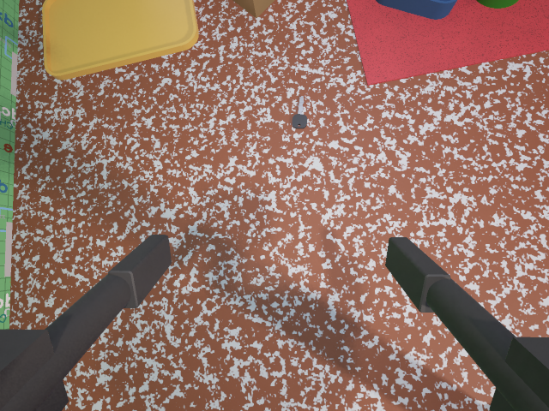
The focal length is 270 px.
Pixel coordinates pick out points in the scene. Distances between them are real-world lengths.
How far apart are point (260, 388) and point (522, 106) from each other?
501mm

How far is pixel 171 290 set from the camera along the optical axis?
35.7cm

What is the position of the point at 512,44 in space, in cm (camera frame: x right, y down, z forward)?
(33.1, -22.5, 37.0)

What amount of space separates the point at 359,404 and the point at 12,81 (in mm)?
693

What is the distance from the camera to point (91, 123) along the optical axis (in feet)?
1.35

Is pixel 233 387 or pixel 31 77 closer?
pixel 233 387

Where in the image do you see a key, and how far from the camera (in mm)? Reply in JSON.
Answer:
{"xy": [299, 116], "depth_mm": 380}

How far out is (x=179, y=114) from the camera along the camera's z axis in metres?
0.40

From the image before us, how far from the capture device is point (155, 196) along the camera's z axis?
382 millimetres

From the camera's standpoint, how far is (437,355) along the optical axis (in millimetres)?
315

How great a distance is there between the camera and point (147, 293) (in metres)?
0.11

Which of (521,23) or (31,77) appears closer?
(521,23)

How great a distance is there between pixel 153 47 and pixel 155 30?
0.102ft

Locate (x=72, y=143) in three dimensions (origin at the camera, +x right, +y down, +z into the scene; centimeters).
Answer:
(-31.1, -9.6, 40.9)

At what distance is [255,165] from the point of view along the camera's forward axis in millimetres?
376

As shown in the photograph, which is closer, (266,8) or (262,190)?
(262,190)

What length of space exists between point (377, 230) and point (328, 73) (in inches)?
9.36

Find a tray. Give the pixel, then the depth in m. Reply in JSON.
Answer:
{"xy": [113, 33], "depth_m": 0.433}

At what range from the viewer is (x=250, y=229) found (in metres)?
0.36
